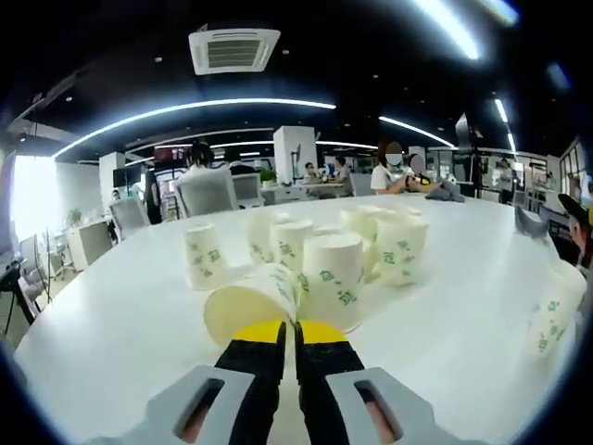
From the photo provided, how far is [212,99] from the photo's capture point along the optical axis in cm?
282.5

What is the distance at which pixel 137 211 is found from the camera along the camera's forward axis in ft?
4.383

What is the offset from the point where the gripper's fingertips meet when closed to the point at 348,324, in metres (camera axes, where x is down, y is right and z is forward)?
(0.035, 0.052, 0.037)

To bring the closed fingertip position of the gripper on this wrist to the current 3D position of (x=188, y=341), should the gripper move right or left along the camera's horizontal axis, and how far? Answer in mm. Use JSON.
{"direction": "left", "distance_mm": 100}

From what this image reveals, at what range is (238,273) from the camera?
0.293 meters

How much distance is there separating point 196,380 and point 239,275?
24.0 cm

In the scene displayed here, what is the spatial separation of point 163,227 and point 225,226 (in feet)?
1.226

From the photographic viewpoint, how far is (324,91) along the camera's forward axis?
288.7 centimetres

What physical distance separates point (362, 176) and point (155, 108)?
3871 millimetres

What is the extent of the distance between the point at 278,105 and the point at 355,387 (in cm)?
440.0

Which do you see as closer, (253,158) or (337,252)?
(337,252)

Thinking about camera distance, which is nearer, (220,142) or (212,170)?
(212,170)

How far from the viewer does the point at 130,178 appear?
3318mm

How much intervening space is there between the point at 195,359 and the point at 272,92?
3834 mm

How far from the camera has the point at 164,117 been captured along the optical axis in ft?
9.757

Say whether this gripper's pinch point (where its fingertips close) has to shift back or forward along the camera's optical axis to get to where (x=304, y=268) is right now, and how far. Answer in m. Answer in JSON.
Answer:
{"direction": "forward", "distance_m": 0.044}

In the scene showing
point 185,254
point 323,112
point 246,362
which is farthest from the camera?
point 323,112

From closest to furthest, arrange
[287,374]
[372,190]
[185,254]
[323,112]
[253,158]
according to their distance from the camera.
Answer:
1. [287,374]
2. [185,254]
3. [372,190]
4. [323,112]
5. [253,158]

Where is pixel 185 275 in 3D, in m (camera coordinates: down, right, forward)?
(0.073, -0.183, 0.287)

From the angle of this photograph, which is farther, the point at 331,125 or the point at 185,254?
the point at 331,125

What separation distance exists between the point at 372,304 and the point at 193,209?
4.247 ft

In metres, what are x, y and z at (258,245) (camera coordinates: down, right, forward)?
(0.017, -0.049, 0.260)

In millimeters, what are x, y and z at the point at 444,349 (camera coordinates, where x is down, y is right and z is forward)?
(101, 129, 108)

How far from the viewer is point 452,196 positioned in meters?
0.931

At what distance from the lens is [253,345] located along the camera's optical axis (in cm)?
7.9

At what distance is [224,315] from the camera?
0.371 ft

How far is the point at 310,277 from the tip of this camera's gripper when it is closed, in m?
0.041
